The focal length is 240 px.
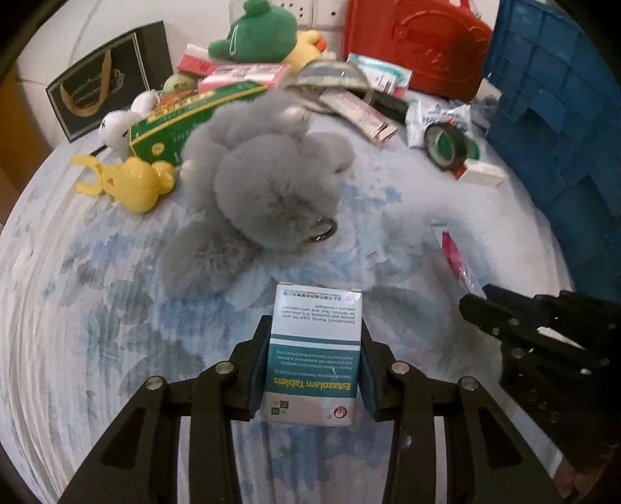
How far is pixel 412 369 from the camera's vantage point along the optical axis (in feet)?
0.24

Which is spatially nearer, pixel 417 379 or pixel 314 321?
pixel 417 379

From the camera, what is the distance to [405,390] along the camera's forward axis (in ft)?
0.21

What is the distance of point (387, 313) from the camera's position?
5.72 inches

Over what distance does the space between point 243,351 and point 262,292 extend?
64 millimetres

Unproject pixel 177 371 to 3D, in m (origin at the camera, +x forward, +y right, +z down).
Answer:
(0.120, -0.081, 0.068)

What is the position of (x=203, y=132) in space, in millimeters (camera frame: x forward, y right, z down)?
(145, -77, -95)

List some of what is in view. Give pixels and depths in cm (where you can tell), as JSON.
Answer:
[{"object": "blue crate", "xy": [562, 97]}, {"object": "tape roll", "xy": [446, 145], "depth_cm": 19.9}, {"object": "yellow toy", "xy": [136, 182], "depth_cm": 14.9}, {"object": "green plush", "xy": [260, 35]}, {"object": "grey plush rabbit", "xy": [264, 186], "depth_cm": 11.8}, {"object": "red case", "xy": [419, 42]}]

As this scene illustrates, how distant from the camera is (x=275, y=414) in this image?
0.08 metres

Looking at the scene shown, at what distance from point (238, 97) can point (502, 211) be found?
306 mm

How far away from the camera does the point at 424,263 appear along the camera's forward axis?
0.16 meters

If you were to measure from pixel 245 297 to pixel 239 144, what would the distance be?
0.305 ft

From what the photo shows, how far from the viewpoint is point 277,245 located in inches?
5.66

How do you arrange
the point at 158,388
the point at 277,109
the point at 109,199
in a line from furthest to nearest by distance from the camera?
the point at 109,199, the point at 277,109, the point at 158,388

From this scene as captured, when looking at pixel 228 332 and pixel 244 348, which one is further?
pixel 228 332

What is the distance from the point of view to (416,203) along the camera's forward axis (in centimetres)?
19.2

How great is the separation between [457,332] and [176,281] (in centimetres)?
19.7

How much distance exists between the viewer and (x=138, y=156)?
0.17 metres
